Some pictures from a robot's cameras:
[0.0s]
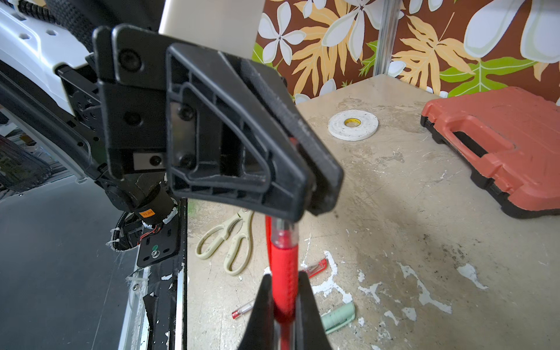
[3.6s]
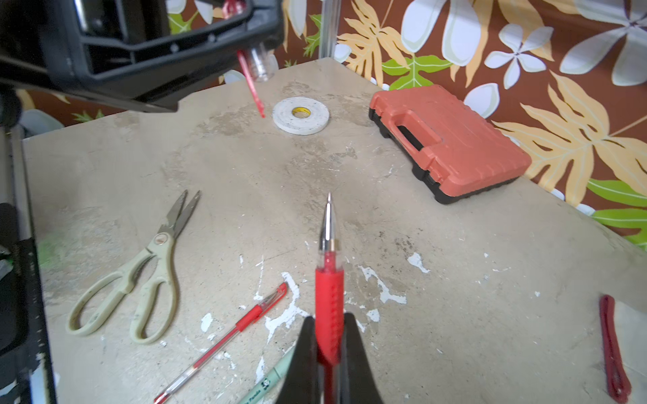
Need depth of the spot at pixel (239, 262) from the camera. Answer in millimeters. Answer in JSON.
{"estimate_mm": 296}

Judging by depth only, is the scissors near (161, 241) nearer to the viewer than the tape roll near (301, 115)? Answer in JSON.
{"estimate": true}

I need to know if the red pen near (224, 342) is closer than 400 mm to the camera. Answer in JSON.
{"estimate": true}

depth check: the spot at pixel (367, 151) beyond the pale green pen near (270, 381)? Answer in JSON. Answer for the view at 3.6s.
{"estimate": true}

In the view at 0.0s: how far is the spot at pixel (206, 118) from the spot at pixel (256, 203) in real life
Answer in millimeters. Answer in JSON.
{"estimate_mm": 46}

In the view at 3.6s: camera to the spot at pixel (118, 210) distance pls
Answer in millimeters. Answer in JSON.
{"estimate_mm": 324}

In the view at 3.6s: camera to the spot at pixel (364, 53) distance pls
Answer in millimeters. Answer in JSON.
{"estimate_mm": 660}

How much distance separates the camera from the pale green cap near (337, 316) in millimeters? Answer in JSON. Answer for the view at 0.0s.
{"estimate_mm": 242}

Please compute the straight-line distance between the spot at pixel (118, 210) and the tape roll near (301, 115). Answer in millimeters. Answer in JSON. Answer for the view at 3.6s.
{"estimate_mm": 353}

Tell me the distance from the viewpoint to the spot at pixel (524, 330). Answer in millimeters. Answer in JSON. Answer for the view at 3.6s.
{"estimate_mm": 277}

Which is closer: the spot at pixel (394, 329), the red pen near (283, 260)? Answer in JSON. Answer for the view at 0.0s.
{"estimate": "red pen near (283, 260)"}

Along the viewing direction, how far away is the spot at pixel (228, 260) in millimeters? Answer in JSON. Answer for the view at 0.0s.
{"estimate_mm": 319}

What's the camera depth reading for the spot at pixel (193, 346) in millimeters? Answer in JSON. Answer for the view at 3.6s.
{"estimate_mm": 238}

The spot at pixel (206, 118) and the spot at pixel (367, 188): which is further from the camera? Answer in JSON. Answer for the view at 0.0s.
{"estimate": "spot at pixel (367, 188)"}

